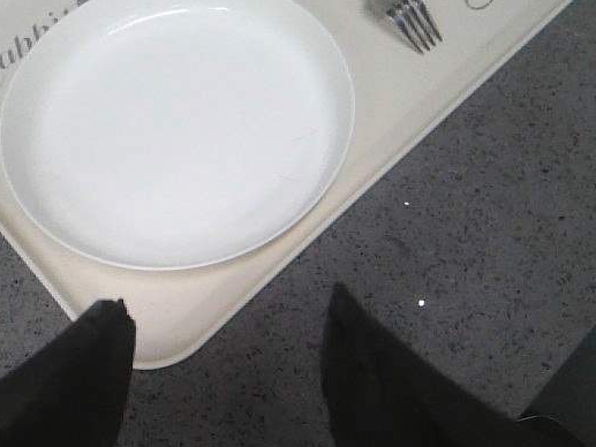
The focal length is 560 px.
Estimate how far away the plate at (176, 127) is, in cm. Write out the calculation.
Physical span ≈ 18.3 cm
Edges: (0, 122), (353, 122)
Span in the image = 353 − 0 = 353 px
Depth = focal length × physical span ÷ span in the image = 560 × 18.3 ÷ 353 = 29.0 cm
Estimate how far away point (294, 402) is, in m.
0.243
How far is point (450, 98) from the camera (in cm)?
30.3
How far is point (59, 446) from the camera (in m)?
0.084
